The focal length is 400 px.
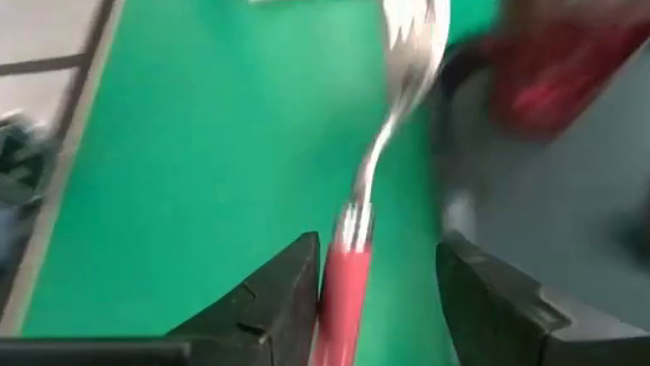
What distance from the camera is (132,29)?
40.8cm

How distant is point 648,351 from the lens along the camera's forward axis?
0.127 feet

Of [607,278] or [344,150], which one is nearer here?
[607,278]

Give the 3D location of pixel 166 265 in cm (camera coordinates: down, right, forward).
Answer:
(5.6, -10.8, 28.1)

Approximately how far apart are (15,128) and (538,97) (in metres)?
0.346

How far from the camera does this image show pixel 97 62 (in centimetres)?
39.5

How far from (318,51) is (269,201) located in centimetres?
14.1

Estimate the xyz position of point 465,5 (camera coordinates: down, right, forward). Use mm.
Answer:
(-152, 120, 340)

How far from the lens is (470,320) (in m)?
0.082

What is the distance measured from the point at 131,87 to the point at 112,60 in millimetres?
47

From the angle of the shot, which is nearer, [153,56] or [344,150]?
[344,150]

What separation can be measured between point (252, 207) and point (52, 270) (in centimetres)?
14.9

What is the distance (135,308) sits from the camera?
0.271 meters

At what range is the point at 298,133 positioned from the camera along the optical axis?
0.310 m

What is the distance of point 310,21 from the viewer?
14.39 inches

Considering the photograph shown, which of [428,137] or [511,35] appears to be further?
[428,137]

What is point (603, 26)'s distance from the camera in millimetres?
182
